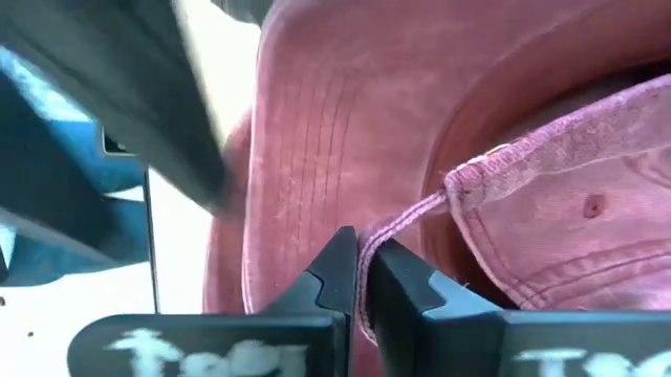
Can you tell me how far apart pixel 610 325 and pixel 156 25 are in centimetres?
8.7

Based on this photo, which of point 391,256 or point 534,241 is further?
point 534,241

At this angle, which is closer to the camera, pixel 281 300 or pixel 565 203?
pixel 281 300

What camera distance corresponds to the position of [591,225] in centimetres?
13.7

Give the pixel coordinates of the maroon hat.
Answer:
(419, 137)

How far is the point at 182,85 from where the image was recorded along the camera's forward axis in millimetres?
76

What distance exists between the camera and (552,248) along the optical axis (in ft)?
0.458

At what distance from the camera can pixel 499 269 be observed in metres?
0.140

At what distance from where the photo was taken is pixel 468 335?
4.5cm

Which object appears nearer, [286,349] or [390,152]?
[286,349]

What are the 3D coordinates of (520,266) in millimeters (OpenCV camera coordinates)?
(77, 33, 141)

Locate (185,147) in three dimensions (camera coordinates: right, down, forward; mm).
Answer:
(-34, -9, 78)

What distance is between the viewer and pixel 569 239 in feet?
0.455

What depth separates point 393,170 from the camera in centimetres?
15.0

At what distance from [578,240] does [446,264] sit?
0.178 ft

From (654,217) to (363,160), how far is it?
4.65 inches

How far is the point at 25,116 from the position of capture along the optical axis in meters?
0.104

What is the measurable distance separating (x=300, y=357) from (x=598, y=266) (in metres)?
0.151
